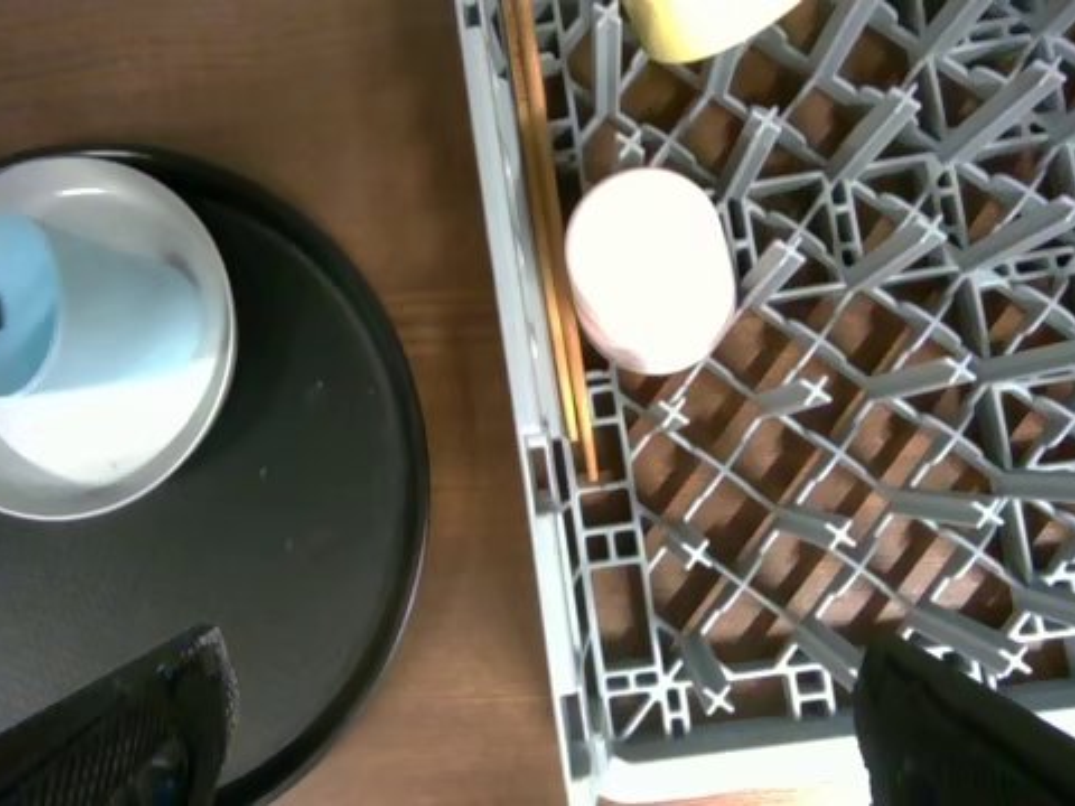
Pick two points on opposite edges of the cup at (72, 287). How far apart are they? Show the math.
Actual span ≈ 6.9 cm
Opposite edges: (68, 233), (80, 387)
Span in the image = √((80 - 68)² + (387 - 233)²) = 154 px
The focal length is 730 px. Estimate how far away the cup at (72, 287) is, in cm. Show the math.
Distance = focal length · actual span / span in the image = 730 · 6.9 / 154 = 32.7 cm
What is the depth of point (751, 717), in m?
0.34
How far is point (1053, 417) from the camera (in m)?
0.33
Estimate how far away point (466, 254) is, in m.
0.38
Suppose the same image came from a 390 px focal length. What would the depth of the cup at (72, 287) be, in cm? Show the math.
Distance = focal length · actual span / span in the image = 390 · 6.9 / 154 = 17.5 cm
